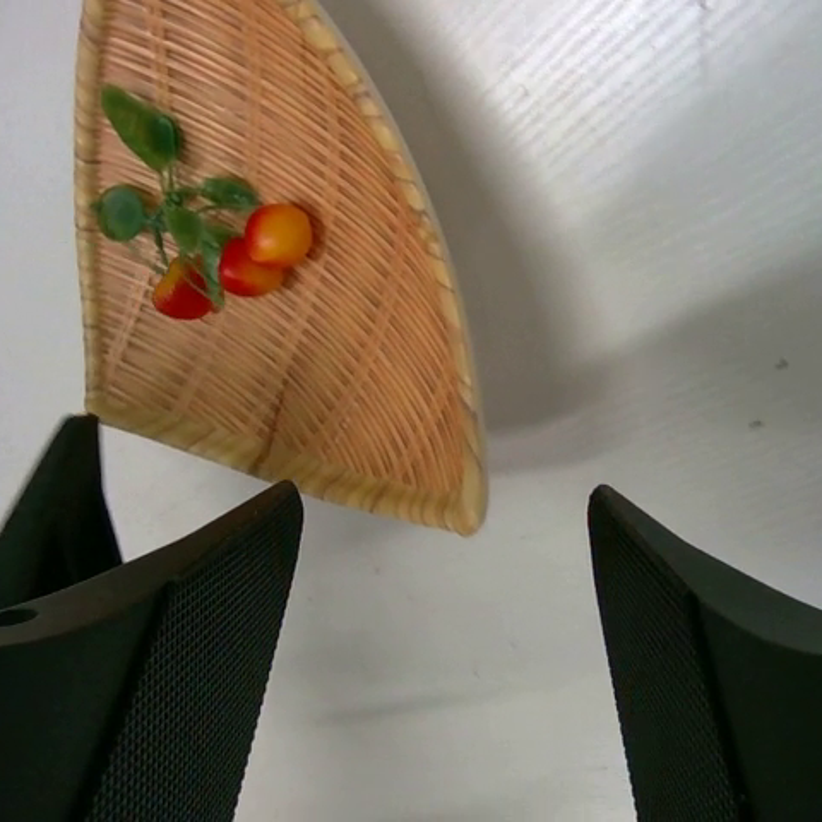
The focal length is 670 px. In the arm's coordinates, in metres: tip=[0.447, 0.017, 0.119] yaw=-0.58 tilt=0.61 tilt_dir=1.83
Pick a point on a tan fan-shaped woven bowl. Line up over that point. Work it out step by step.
Tan fan-shaped woven bowl: at (331, 384)
Going straight down, the gripper lands at: (596, 340)
Error right in the image ≈ -0.105 m
Error up in the image ≈ -0.034 m
Image right, in the arm's axes = (cos(yaw), sin(yaw)) = (cos(-0.58), sin(-0.58)) = (0.836, -0.548)
Image up, in the arm's axes = (-sin(yaw), cos(yaw)) = (0.548, 0.836)
Move = error right × image right + error up × image up = -0.105 × (0.836, -0.548) + (-0.034) × (0.548, 0.836) = (-0.106, 0.029) m
Goal = tip + move = (0.447, 0.017) + (-0.106, 0.029) = (0.341, 0.046) m
Distance to move = √((-0.106)² + 0.029²) = 0.110 m
Lined up already (within 0.02 m)? 0.110 ≥ 0.02, so no
